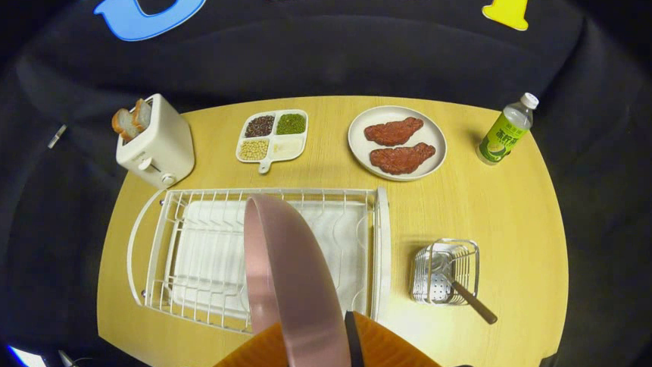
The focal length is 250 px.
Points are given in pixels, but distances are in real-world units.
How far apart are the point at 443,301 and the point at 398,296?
0.248 ft

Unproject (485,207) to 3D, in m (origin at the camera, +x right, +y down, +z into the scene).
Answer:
(0.312, 0.043, 0.413)

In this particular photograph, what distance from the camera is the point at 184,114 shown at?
0.691 meters

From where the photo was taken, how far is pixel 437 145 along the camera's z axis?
487mm

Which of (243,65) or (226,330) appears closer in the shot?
(226,330)

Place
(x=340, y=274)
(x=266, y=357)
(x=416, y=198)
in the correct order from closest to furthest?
(x=266, y=357)
(x=340, y=274)
(x=416, y=198)

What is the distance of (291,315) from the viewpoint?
0.083m

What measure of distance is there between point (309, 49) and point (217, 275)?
613 mm

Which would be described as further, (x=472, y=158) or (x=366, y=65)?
(x=366, y=65)

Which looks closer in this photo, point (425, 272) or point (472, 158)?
point (425, 272)

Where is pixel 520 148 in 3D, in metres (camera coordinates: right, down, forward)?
(0.483, -0.124, 0.478)

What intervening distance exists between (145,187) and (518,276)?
899 millimetres

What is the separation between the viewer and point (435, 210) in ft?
1.392

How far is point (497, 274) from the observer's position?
0.341 metres

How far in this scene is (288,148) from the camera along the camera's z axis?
53.5 cm

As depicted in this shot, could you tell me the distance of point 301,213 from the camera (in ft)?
1.454

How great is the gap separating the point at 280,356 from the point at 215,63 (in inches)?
28.07

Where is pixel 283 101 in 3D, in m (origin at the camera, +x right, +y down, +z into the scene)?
(-0.114, -0.258, 0.641)

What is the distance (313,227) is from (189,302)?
0.304m

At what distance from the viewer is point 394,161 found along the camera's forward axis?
1.558 ft

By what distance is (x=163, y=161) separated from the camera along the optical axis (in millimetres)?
445

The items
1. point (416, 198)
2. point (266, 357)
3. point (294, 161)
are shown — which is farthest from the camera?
point (294, 161)

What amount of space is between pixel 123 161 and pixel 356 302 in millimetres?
545
